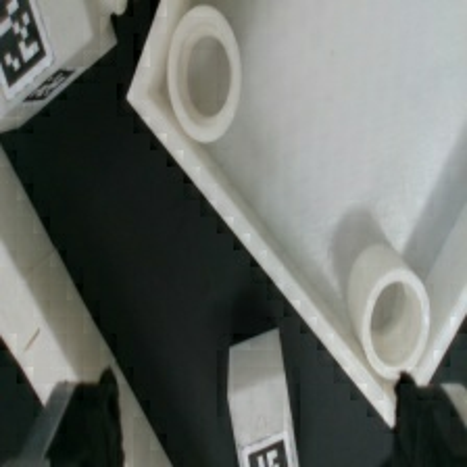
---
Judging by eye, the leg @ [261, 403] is seventeen centimetres from the camera.
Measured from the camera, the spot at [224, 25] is fourteen centimetres away.
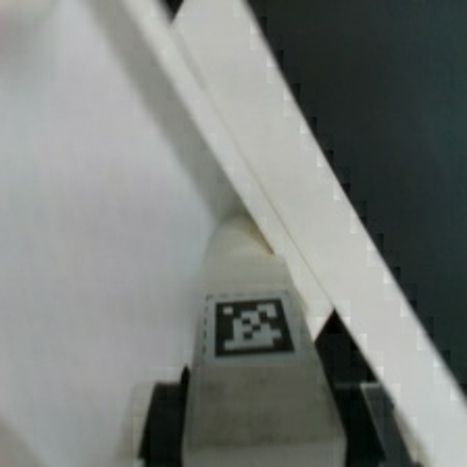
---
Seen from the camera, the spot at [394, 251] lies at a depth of sixteen centimetres.
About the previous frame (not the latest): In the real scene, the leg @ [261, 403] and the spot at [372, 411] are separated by eight centimetres, point to point.
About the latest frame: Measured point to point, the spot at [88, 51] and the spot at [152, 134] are three centimetres apart.
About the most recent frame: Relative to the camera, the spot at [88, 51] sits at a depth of fourteen centimetres.
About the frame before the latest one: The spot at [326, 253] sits eighteen centimetres from the camera.
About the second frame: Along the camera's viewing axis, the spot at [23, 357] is fifteen centimetres out.
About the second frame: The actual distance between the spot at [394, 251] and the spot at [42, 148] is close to sixteen centimetres.
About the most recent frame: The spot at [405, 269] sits sixteen centimetres from the camera.
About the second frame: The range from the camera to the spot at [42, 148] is fourteen centimetres.
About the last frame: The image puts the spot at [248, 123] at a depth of twelve centimetres.
